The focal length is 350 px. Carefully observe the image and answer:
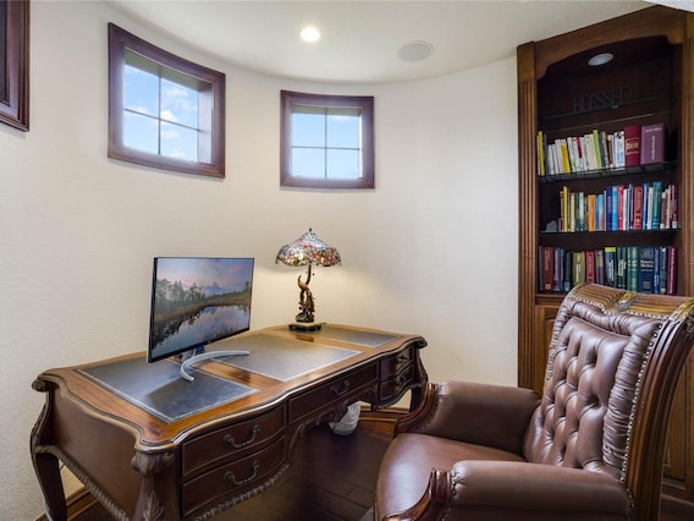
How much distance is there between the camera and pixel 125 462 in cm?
98

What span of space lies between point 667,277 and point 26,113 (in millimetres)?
3140

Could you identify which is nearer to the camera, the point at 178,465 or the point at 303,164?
the point at 178,465

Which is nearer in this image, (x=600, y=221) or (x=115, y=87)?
(x=115, y=87)

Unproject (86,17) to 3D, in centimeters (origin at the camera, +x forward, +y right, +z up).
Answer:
(165, -123, 114)

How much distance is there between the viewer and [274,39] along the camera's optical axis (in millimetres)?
2055

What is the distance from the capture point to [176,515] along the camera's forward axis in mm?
914

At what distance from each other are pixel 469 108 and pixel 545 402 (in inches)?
75.6

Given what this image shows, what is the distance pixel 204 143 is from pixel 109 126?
23.4 inches

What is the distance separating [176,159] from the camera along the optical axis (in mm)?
2042

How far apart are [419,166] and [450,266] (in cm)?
75

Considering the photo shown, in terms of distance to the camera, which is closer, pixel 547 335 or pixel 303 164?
pixel 547 335

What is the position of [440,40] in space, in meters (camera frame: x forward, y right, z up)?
(2.10, 0.55, 1.30)

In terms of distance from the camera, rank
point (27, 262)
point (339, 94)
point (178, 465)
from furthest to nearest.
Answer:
1. point (339, 94)
2. point (27, 262)
3. point (178, 465)

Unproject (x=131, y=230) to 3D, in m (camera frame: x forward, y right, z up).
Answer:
(1.82, -1.12, 0.16)

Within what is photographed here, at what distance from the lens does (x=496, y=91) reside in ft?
7.71

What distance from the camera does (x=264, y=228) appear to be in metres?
2.46

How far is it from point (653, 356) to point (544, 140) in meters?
1.69

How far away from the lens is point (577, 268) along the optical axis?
86.9 inches

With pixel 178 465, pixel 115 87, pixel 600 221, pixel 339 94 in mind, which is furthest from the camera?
pixel 339 94

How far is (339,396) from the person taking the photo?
1506mm

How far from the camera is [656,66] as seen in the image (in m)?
2.13

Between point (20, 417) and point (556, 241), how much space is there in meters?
2.97
